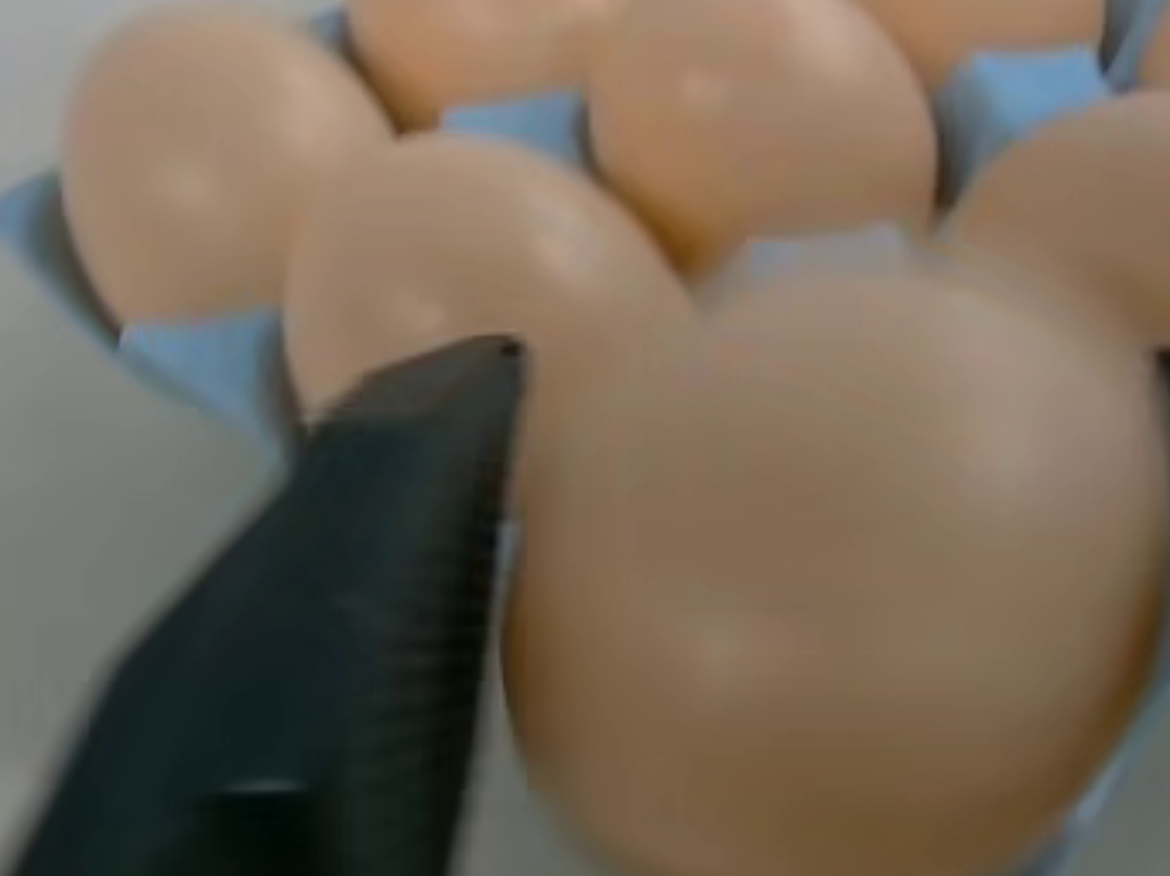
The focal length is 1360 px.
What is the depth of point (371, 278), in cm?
13.1
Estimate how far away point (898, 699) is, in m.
0.075
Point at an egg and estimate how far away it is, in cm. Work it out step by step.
Position in the image: (210, 118)
Endpoints: (100, 299), (292, 24)
Apparent size = sqrt((292 - 100)^2 + (299 - 24)^2) = 335 px
Physical size: about 4.2 cm
Depth = focal length * physical size / apparent size = 1360 * 4.2 / 335 = 17.1 cm
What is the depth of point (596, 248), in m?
0.139
